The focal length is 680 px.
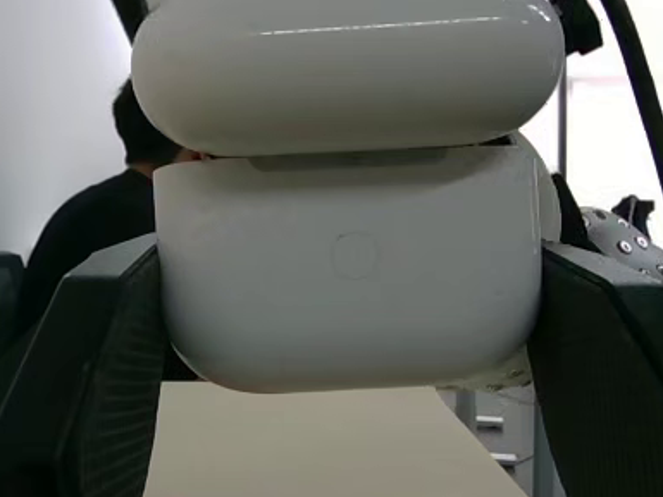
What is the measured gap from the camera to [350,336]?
8.6 centimetres

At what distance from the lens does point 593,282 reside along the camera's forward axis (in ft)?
0.26

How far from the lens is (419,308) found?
8.7 cm

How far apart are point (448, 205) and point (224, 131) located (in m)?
0.03

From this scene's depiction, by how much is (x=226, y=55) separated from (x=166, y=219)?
0.97 inches

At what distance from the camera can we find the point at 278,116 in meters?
0.08

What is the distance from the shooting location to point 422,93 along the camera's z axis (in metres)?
0.08

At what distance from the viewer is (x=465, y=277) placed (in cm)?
8.7

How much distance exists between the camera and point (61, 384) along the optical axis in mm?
63

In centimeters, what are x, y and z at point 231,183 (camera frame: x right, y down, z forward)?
(-1.3, -0.9, 8.7)

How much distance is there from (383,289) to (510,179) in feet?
0.07

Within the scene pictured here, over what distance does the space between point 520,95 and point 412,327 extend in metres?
0.03

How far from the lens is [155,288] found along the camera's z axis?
88mm

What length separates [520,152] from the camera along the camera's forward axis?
90 mm

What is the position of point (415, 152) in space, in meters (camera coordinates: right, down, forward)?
(0.011, -0.013, 0.088)

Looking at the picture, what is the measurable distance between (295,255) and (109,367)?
0.093 feet

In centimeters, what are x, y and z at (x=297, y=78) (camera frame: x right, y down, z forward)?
(-0.4, -1.9, 7.6)
